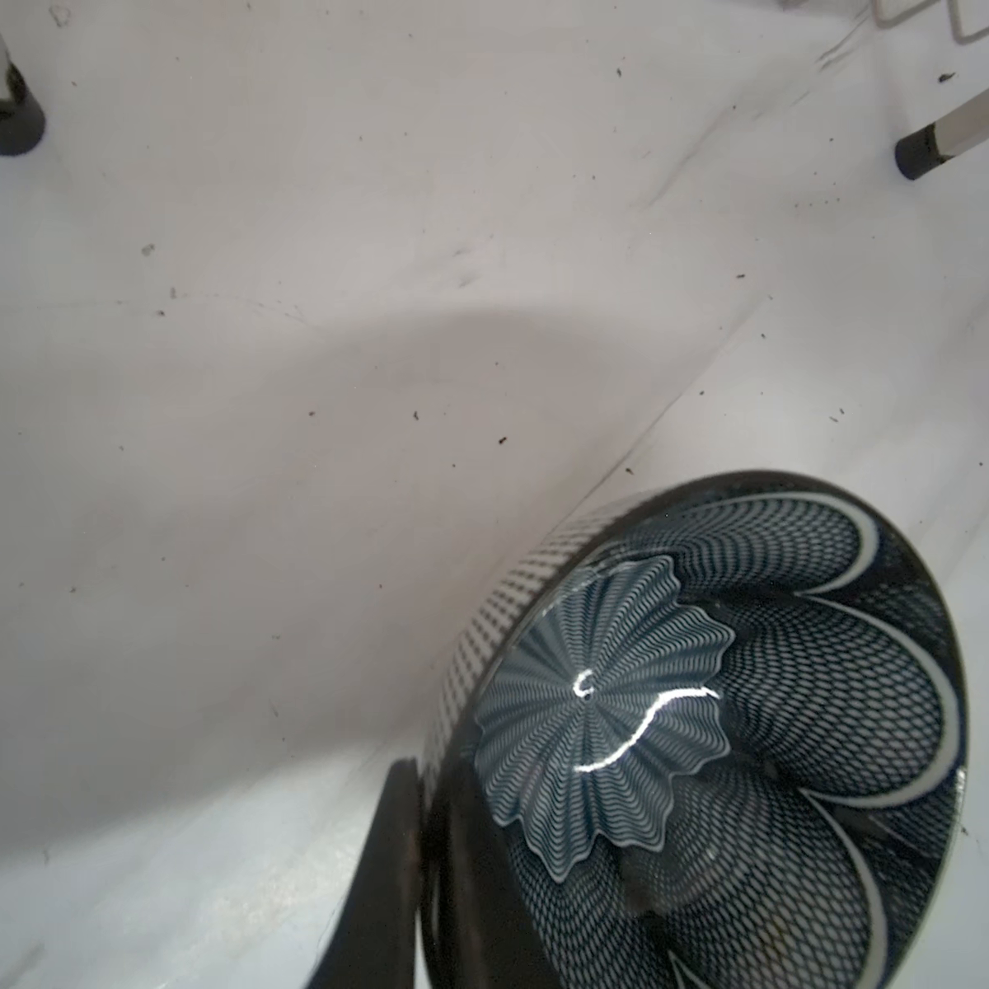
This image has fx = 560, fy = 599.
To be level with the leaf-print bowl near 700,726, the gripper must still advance 37mm.
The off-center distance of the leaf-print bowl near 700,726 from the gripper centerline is 69mm to the right.
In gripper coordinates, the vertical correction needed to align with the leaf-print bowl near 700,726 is 27mm down.
